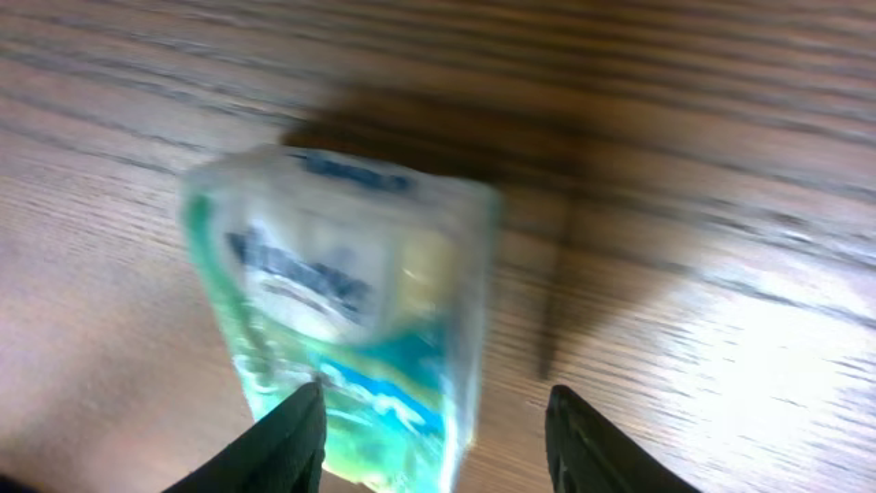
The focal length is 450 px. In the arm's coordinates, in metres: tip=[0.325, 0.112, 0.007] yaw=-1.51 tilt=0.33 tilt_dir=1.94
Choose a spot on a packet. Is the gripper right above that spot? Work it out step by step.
Packet: pixel (342, 240)
Where the gripper would land: (433, 407)
Offset right in the picture ≈ -0.016 m
Offset up in the picture ≈ 0.039 m
Picture right, in the arm's axes = (cos(yaw), sin(yaw)) = (cos(-1.51), sin(-1.51)) = (0.061, -0.998)
Picture up, in the arm's axes = (-sin(yaw), cos(yaw)) = (0.998, 0.061)
Move = offset right * picture right + offset up * picture up = -0.016 * (0.061, -0.998) + 0.039 * (0.998, 0.061) = (0.038, 0.018) m
Goal = tip + move = (0.325, 0.112) + (0.038, 0.018) = (0.363, 0.130) m
Length of the move = sqrt(0.038^2 + 0.018^2) = 0.042 m
Lined up (within 0.02 m)? 0.042 >= 0.02, so no
